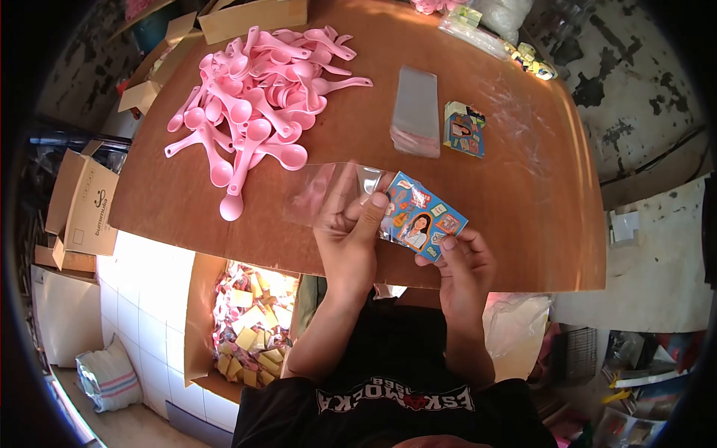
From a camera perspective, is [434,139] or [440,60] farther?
[440,60]

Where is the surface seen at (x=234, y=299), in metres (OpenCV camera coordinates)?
(-0.543, 0.280, 0.792)

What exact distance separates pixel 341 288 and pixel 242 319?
816mm

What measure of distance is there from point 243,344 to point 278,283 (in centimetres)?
31.7

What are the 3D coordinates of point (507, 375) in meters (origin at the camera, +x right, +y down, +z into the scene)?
(0.586, 0.615, 0.701)

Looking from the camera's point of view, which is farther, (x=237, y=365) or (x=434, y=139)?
(x=237, y=365)

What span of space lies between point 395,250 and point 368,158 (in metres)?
0.14

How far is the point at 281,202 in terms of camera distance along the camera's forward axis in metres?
0.29

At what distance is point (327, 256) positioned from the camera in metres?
0.23

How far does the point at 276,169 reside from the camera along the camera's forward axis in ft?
0.96

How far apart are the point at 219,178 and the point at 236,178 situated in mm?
30

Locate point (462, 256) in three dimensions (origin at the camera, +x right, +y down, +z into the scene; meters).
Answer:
(0.097, 0.027, 0.226)

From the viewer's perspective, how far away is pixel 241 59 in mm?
236

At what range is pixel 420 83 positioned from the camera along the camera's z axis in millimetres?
362

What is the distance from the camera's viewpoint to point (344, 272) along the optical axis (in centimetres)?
22.0

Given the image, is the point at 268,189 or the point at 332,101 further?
the point at 332,101

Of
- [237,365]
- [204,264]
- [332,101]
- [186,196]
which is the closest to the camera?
[186,196]

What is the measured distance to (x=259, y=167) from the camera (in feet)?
0.95

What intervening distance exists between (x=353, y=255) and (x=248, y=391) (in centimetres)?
28.9

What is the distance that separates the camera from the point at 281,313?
86.1cm

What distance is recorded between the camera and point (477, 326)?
24.8cm

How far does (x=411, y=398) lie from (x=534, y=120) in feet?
2.05

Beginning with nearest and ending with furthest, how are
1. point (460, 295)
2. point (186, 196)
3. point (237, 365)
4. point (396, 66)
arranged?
point (460, 295) < point (186, 196) < point (396, 66) < point (237, 365)
